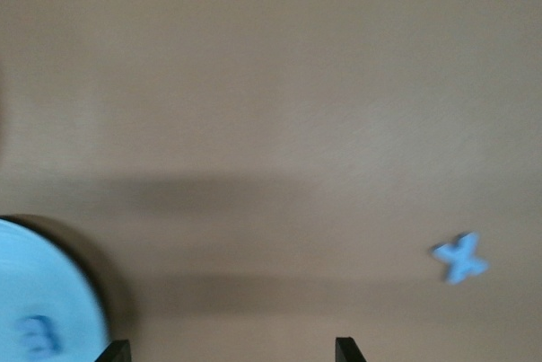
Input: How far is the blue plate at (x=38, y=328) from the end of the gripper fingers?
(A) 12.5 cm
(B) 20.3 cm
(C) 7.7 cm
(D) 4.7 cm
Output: B
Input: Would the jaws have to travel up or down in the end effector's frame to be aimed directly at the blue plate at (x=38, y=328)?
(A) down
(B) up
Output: A
